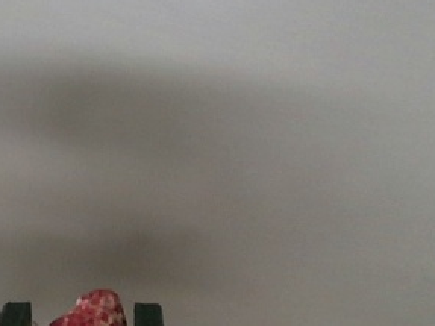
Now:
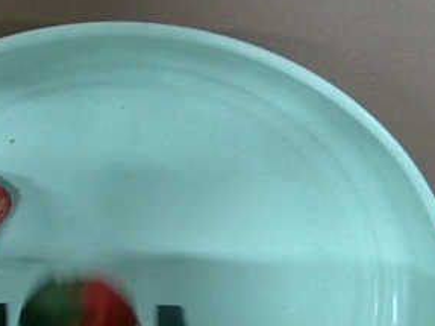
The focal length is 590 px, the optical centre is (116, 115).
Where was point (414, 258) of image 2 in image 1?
out of view
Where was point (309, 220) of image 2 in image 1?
out of view
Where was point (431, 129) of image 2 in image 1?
out of view
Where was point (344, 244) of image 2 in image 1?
out of view
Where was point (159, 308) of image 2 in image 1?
on the gripper
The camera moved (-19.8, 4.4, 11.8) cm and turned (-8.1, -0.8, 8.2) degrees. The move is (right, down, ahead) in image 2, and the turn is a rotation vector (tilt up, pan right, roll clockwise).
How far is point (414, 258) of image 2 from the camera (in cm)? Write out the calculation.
In image 1: out of view, so can't triangulate
Depth ≈ 16.7 cm
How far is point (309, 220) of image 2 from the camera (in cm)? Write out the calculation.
In image 1: out of view, so can't triangulate
Depth ≈ 17.8 cm
